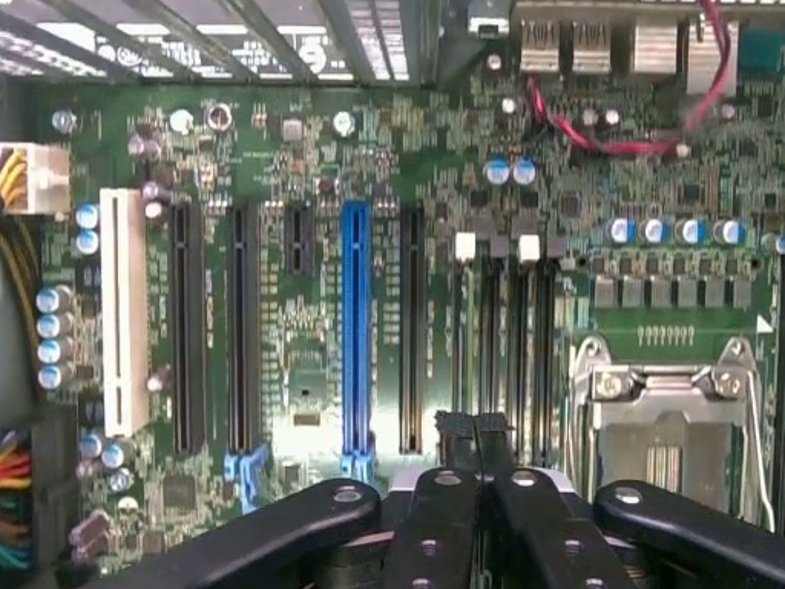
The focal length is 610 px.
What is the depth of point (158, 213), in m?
0.211
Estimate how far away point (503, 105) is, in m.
0.212
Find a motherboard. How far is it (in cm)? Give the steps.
Position in the image: (290, 272)
Opposite edges: (51, 327), (782, 276)
Span in the image = √((782 − 51)² + (327 − 276)²) = 733 px
Actual span ≈ 27.2 cm
Distance from the camera = focal length × actual span / span in the image = 610 × 27.2 / 733 = 22.6 cm
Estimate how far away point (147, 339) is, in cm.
22.3
